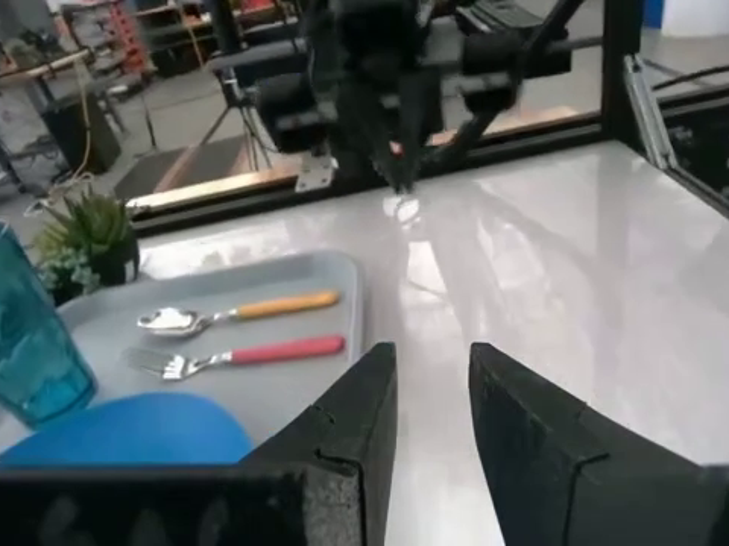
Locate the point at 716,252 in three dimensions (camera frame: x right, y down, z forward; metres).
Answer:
(0.316, -0.019, 0.423)

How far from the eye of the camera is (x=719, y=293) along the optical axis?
384 millimetres

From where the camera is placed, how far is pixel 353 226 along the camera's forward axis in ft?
1.987

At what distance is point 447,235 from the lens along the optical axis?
0.542 m

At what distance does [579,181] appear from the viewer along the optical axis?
1.929ft

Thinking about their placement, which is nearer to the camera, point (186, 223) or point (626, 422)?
point (626, 422)

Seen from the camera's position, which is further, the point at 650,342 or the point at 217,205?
the point at 217,205

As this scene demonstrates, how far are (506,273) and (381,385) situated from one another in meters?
0.405

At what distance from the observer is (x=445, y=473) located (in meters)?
0.315

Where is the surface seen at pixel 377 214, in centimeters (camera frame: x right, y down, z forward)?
(1.7, -7.3, 62.2)

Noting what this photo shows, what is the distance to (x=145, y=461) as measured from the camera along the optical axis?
37.4cm

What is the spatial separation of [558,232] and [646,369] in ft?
0.639

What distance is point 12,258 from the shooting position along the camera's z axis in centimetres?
36.5

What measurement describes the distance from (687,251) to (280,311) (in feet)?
1.255

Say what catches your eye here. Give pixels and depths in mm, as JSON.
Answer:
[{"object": "orange-handled spoon", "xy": [242, 311], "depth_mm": 479}, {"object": "pink-handled fork", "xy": [248, 357], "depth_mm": 434}]

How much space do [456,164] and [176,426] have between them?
480 millimetres

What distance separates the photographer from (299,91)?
36.7 cm
